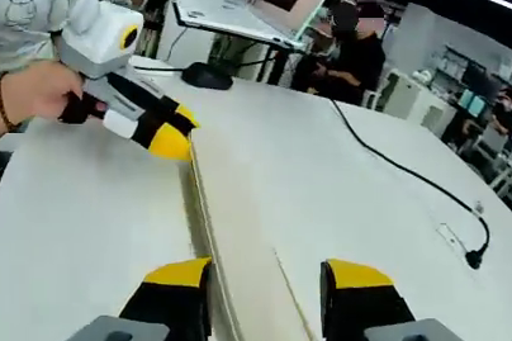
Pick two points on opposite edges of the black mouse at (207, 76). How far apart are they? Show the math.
Physical size ≈ 9.2 cm
Edge pixels: (185, 69), (231, 85)
Size in pixels = √((231 - 185)² + (85 - 69)²) = 49 px
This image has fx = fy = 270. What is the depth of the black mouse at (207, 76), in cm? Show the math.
Depth = focal length × physical size / size in pixels = 270 × 9.2 / 49 = 50.7 cm
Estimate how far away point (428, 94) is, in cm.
286.9
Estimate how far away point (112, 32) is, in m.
0.197
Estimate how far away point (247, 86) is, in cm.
56.7
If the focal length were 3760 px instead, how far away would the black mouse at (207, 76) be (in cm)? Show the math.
Depth = focal length × physical size / size in pixels = 3760 × 9.2 / 49 = 706.0 cm
